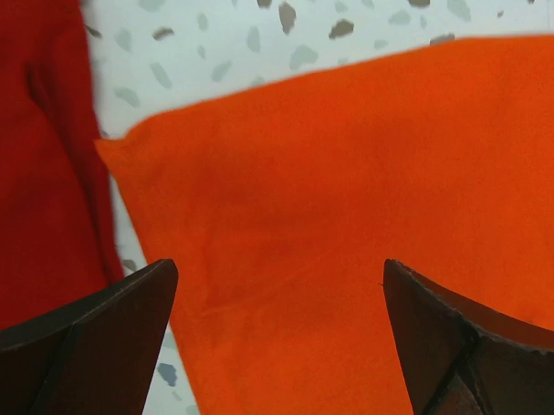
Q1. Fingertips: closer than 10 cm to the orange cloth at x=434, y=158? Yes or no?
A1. no

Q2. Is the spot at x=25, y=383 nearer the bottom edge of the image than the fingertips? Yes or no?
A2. yes

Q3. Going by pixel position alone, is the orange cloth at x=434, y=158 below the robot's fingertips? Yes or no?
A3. no

